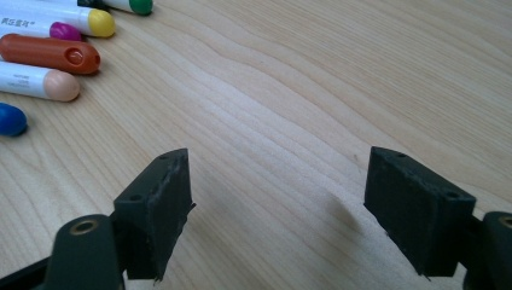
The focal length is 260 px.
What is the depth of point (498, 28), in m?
0.176
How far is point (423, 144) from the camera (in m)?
0.130
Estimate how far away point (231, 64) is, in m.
0.154
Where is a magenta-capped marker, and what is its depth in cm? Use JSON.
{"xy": [63, 32], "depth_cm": 14.4}
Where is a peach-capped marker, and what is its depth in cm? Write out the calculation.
Pixel: (44, 82)
Edges: (36, 97), (41, 68)
Apparent span = sqrt((41 - 36)^2 + (97 - 68)^2) = 29 px
Actual span: about 1.4 cm
Depth = focal length * actual span / apparent span = 260 * 1.4 / 29 = 12.6 cm
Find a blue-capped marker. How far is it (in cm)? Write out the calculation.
Pixel: (13, 117)
Edges: (13, 106), (13, 135)
Apparent span = 135 - 106 = 29 px
Actual span: about 1.4 cm
Depth = focal length * actual span / apparent span = 260 * 1.4 / 29 = 12.6 cm
